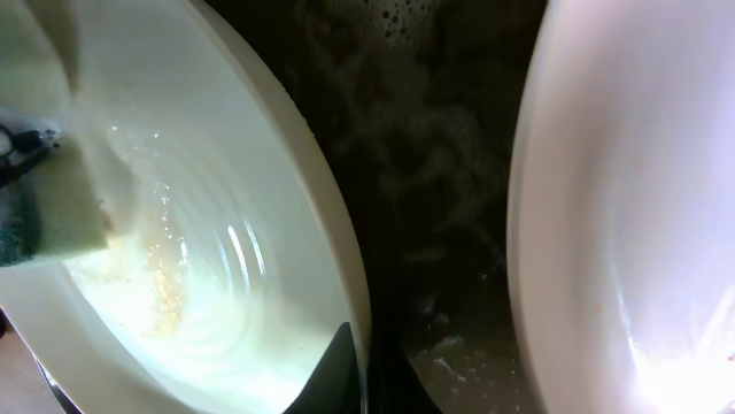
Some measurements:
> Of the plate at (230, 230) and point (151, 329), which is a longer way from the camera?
Point (151, 329)
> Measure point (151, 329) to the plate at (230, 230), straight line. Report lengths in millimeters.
78 mm
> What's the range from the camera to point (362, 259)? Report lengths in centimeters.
9.2 cm
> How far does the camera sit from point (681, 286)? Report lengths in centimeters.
6.3 cm
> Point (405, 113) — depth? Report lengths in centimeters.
7.5 cm
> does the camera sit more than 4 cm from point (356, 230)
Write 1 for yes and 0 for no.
1
